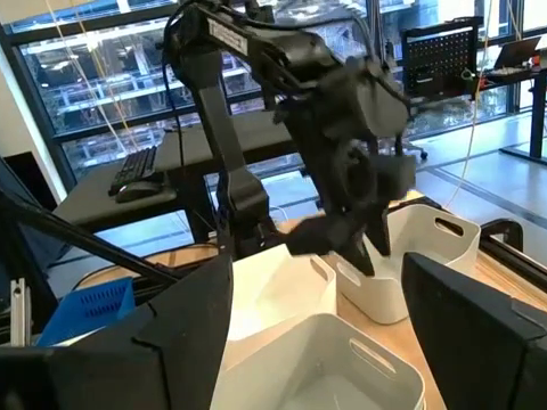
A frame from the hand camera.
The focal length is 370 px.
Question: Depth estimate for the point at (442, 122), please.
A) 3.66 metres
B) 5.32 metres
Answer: A

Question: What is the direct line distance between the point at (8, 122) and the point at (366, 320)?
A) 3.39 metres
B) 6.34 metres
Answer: A

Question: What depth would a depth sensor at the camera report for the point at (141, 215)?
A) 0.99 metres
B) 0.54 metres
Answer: A

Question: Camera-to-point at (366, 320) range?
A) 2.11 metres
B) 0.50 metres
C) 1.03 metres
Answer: B

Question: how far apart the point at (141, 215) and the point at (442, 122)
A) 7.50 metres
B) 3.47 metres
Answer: B

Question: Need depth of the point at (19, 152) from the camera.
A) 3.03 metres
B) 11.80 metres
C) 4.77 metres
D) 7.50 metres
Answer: A

